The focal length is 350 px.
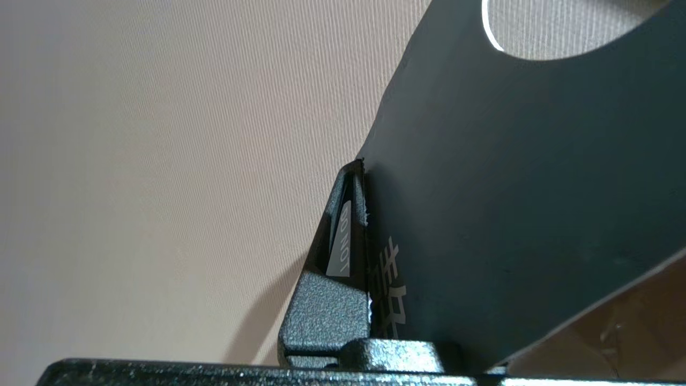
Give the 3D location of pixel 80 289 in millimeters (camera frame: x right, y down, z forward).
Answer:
(-204, 74, 265)

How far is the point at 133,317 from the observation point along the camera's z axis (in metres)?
0.250

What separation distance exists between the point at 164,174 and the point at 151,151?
0.047 feet

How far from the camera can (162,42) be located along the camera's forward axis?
0.545 feet

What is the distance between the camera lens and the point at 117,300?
0.252 meters

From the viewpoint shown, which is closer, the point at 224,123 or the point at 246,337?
the point at 224,123

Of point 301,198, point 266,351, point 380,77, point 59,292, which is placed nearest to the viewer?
point 380,77

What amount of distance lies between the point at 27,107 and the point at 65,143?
0.036m

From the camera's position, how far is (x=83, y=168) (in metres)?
0.218

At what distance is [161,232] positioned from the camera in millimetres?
210

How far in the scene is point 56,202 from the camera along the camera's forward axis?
0.241 m

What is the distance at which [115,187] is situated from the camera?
0.213m

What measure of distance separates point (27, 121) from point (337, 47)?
0.730 ft

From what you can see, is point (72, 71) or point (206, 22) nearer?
point (206, 22)

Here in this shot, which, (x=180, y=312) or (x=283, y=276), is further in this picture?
(x=180, y=312)

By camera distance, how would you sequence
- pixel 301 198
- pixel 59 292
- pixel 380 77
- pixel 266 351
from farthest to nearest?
1. pixel 59 292
2. pixel 266 351
3. pixel 301 198
4. pixel 380 77

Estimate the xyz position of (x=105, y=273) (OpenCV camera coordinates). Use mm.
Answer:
(-171, 57, 246)

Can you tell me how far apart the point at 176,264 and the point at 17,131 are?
0.477 feet

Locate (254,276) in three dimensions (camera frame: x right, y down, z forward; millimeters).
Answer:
(-51, 46, 193)

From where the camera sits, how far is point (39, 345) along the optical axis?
0.322m

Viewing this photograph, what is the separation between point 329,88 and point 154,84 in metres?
0.098

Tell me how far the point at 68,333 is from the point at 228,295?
0.198 meters

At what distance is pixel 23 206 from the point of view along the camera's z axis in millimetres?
258
